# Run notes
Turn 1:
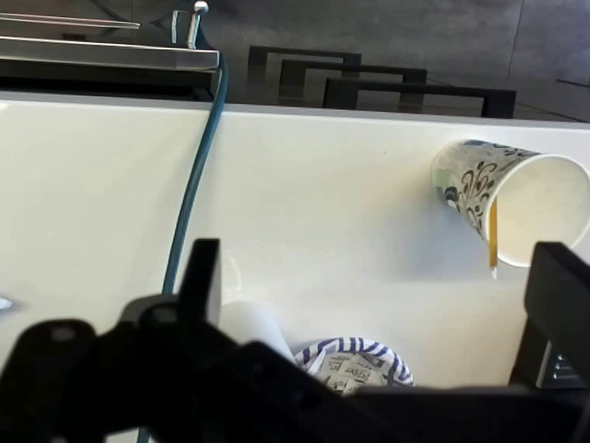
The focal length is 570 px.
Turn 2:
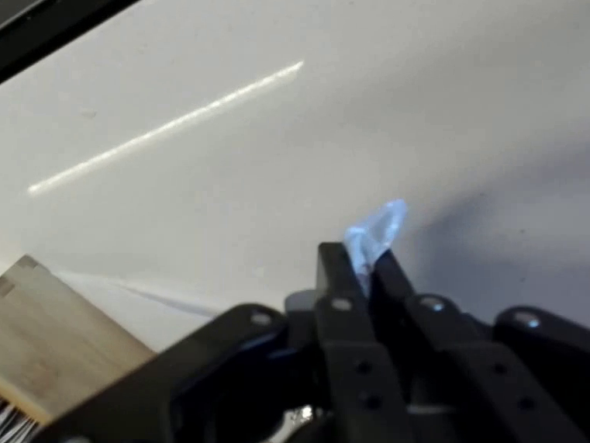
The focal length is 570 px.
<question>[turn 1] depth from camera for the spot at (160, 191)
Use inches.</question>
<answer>18.3</answer>
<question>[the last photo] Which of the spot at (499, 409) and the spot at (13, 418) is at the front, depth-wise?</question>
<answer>spot at (499, 409)</answer>
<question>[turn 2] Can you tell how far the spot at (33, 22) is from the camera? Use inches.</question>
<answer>9.3</answer>
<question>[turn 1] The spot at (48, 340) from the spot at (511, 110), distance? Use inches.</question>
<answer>24.6</answer>
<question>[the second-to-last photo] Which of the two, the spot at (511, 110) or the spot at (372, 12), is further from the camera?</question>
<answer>spot at (372, 12)</answer>
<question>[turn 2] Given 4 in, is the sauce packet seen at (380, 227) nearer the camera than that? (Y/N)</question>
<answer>N.</answer>
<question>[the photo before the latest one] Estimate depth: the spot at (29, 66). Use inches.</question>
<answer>17.9</answer>
